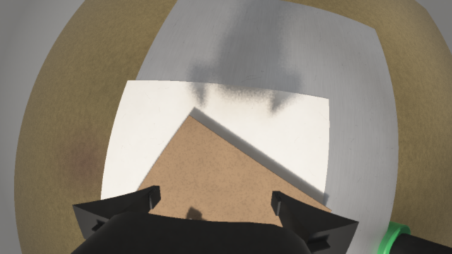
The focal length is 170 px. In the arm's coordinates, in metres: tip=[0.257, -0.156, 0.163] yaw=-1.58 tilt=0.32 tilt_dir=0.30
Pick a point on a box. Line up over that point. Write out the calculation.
Box: at (215, 180)
Where the gripper would land: (228, 185)
Offset right in the picture: about -0.017 m
Offset up in the picture: about 0.007 m
Picture right, in the arm's axes = (cos(yaw), sin(yaw)) = (cos(-1.58), sin(-1.58)) = (-0.009, -1.000)
Picture up, in the arm's axes = (-sin(yaw), cos(yaw)) = (1.000, -0.009)
Move = offset right * picture right + offset up * picture up = -0.017 * (-0.009, -1.000) + 0.007 * (1.000, -0.009) = (0.007, 0.017) m
Goal = tip + move = (0.257, -0.156) + (0.007, 0.017) = (0.264, -0.139) m
Distance to move = sqrt(0.007^2 + 0.017^2) = 0.018 m
Lined up before the move (within 0.02 m)? 0.018 < 0.02, so yes
